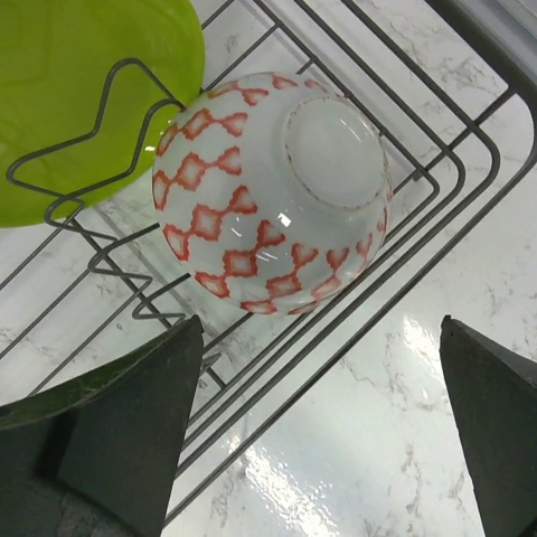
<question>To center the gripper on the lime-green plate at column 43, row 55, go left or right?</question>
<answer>left</answer>
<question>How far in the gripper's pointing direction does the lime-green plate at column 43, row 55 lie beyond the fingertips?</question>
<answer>approx. 9.6 cm</answer>
